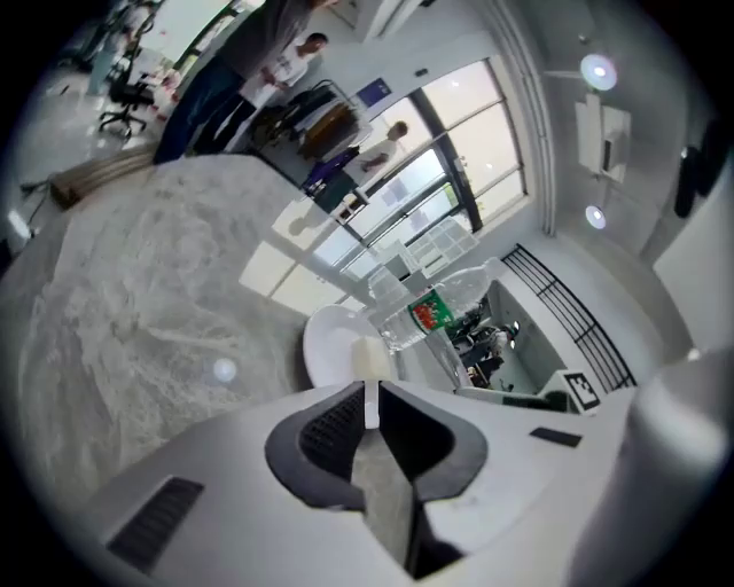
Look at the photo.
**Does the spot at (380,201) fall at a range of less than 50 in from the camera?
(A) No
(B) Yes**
A

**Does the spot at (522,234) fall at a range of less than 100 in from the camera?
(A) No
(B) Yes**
A

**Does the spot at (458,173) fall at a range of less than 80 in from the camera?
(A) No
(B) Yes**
A

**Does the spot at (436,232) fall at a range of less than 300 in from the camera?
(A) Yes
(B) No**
A

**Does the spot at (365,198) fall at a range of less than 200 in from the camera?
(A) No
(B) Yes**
B

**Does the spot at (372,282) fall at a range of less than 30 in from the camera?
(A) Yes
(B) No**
A

